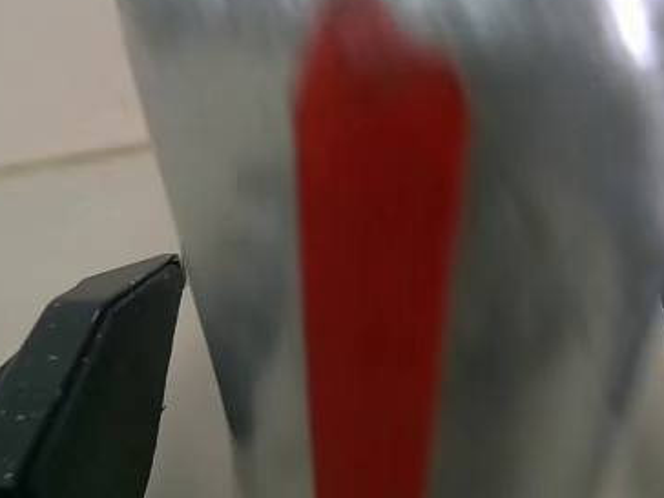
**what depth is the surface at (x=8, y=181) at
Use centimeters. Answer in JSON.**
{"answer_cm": 18.1}

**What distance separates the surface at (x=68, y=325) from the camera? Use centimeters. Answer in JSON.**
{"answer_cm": 7.2}

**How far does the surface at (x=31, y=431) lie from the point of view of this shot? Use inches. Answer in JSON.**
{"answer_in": 2.4}

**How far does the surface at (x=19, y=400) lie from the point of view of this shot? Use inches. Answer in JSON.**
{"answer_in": 2.5}

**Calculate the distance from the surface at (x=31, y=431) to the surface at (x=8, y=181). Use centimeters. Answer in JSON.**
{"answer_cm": 13.5}

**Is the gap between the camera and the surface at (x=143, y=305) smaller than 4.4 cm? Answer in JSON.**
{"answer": false}

